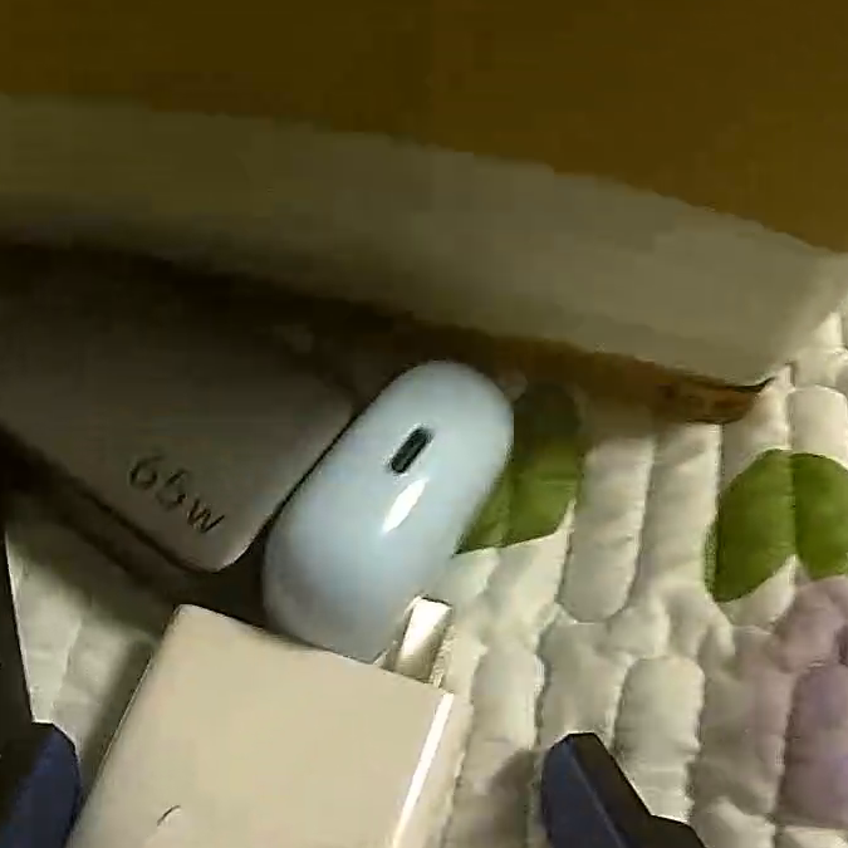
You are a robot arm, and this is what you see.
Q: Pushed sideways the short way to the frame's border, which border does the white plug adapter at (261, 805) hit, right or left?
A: left
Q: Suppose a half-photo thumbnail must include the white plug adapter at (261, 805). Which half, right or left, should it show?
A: left
